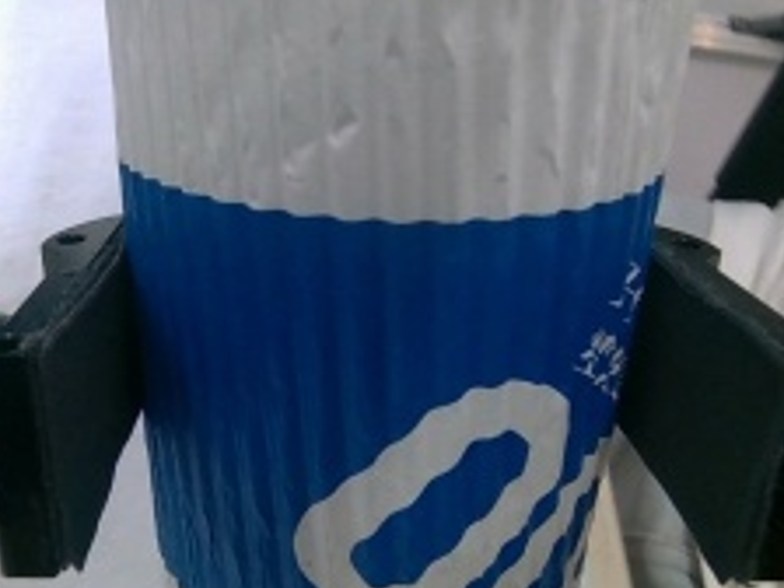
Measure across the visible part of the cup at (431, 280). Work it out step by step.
Real span ≈ 5.3 cm
Endpoints: (134, 280), (642, 280)
Apparent span = 642 − 134 = 508 px
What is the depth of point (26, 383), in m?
0.068
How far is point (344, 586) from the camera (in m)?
0.078
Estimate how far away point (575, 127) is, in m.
0.064
